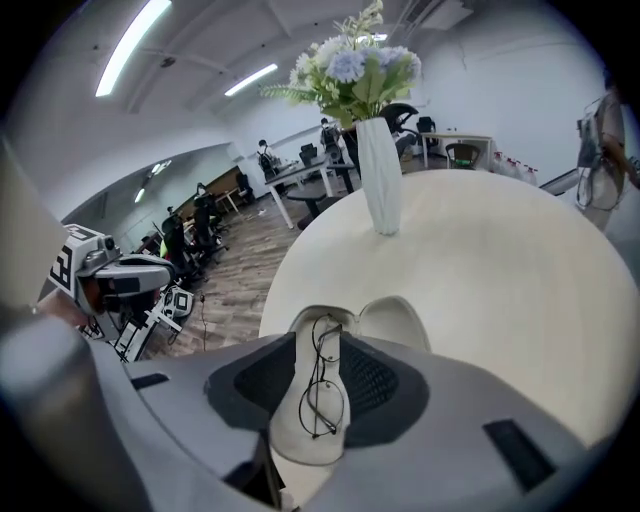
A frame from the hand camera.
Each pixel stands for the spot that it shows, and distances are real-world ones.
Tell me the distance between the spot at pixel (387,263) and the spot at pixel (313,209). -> 0.700 meters.
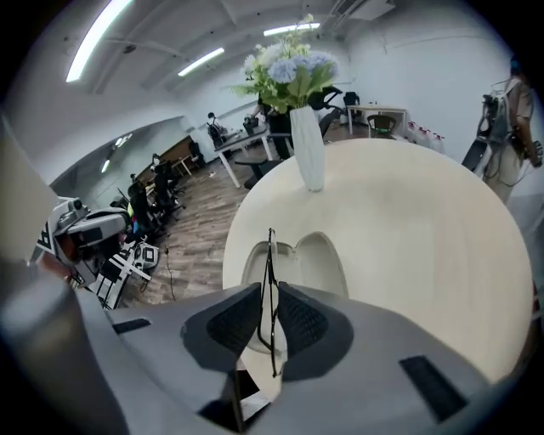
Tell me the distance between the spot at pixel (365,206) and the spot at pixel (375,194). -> 0.054 meters.
